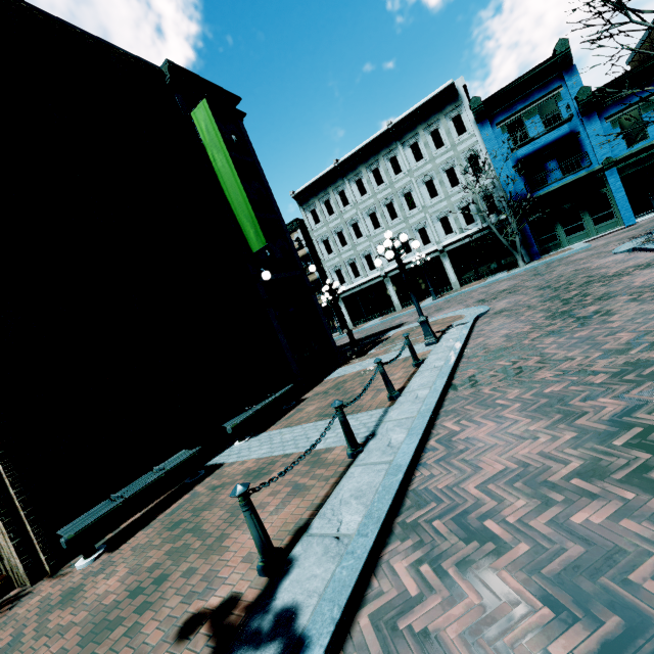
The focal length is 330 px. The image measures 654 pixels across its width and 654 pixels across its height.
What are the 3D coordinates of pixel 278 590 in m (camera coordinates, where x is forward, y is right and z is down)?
(2.89, -0.43, 2.33)

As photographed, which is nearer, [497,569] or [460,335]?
[497,569]

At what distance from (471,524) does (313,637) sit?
1.57 meters

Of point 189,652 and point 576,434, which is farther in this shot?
point 576,434

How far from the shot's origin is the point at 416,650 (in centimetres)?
211

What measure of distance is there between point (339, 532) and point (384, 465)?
1139mm

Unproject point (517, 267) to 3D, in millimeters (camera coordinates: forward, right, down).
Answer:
(22469, 13095, -4108)

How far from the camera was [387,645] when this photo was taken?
2215 mm

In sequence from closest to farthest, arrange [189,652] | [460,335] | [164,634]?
[189,652], [164,634], [460,335]

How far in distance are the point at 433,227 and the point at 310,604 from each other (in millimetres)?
26232

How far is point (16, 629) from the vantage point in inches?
160

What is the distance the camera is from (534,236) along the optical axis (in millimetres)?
22172

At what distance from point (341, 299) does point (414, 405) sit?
2517 centimetres

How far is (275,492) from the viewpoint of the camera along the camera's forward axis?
4.79m

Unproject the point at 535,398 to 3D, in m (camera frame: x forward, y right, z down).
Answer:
(4.61, 2.94, 1.00)

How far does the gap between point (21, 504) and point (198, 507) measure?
8.94ft

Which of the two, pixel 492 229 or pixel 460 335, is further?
pixel 492 229

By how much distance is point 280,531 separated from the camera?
378cm

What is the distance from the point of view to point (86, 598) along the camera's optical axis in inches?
162

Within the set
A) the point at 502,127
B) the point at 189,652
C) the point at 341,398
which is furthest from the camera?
the point at 502,127

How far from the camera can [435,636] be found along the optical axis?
2148mm

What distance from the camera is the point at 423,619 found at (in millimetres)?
2279

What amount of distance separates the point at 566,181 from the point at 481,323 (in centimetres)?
1669
